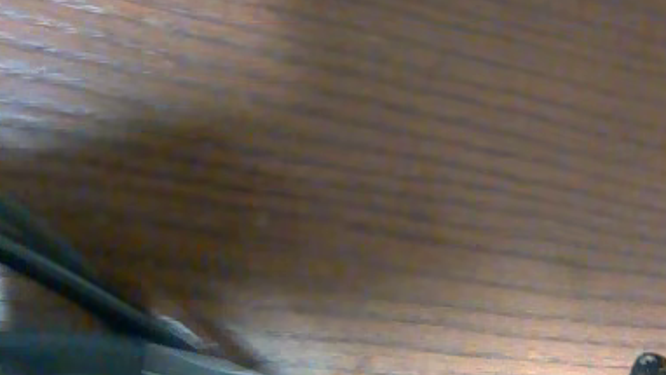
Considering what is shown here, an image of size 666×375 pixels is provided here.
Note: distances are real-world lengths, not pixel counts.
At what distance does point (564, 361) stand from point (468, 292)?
0.03 meters

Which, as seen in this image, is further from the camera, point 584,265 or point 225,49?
point 584,265

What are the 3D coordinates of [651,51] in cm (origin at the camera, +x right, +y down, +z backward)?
(6.3, -2.7, -11.0)

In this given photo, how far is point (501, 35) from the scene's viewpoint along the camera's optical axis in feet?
0.33

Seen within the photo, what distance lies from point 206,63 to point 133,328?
0.150 ft

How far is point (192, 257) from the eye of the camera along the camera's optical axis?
0.10 metres

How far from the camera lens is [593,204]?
11.3 cm

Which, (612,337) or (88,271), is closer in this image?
(88,271)

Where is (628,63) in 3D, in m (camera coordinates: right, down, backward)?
(0.058, -0.024, -0.109)

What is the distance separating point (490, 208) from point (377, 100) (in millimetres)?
31

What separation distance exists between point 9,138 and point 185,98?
2.6 cm

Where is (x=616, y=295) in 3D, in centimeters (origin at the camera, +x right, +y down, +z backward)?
(6.2, 2.4, -11.9)

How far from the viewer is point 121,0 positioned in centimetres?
8.7

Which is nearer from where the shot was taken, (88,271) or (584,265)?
(88,271)

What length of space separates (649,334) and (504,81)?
69 millimetres

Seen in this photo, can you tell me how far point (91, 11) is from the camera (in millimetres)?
86

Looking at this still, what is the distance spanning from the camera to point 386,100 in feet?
0.33

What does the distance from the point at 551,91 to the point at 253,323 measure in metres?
0.07

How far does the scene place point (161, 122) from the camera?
9.1 cm

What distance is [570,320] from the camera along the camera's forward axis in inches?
4.60

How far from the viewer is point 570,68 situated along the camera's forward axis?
0.11 metres
